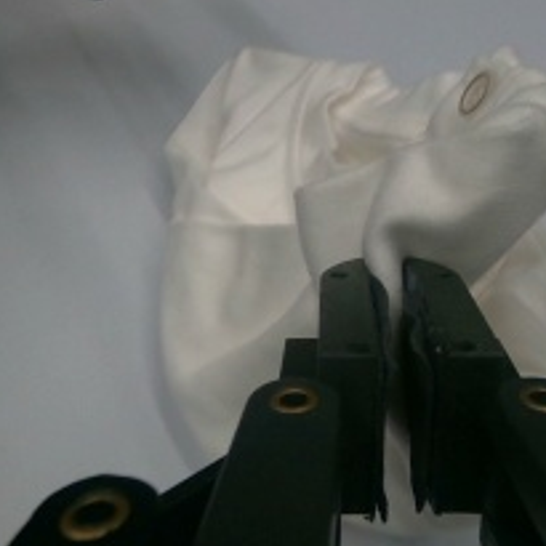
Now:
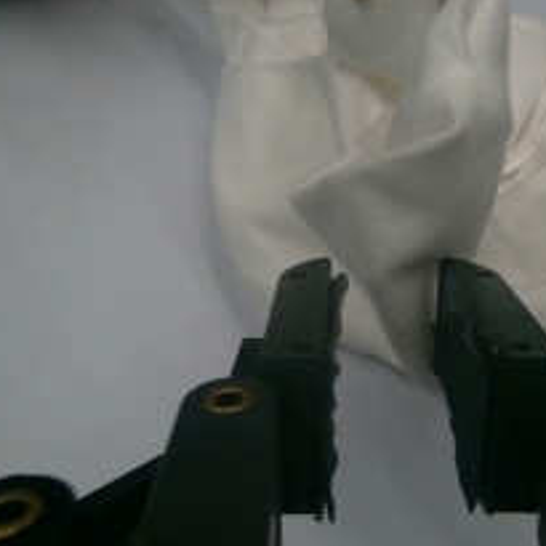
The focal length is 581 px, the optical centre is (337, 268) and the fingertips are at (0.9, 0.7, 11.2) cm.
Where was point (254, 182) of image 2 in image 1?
[201, 346]
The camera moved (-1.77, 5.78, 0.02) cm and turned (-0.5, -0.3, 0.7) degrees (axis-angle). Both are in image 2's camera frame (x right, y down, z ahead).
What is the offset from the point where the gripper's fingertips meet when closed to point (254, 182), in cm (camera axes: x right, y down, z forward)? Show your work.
Same point in image 1: (201, 346)
Lens distortion: small
Corrected for the turn = (201, 346) rotated by (0.5, 0.3, -0.7) degrees = (205, 342)
Parallax in y = 342 - 182 = 160 px
Pixels from centre = 342 - 268 = 74 px
Depth = (focal length × move down - pixels from centre × move ahead) / parallax = (581 × 5.78 - 74 × 0.02) / 160 = (3358.18 - 1.48) / 160 = 3356.7 / 160 = 21.0 cm
Right of the camera = (x - centre x) × depth / focal length = (254 - 337) × 21.0 / 581 = -3.0 cm
Down from the camera = (y - centre y) × depth / focal length = (182 - 268) × 21.0 / 581 = -3.1 cm
Offset = (right, down, depth) - fingertips = (-3.0, -3.1, 21.0) - (0.9, 0.7, 11.2) = (-3.9, -3.8, 9.8) cm
Is that point where the fingertips would close? no
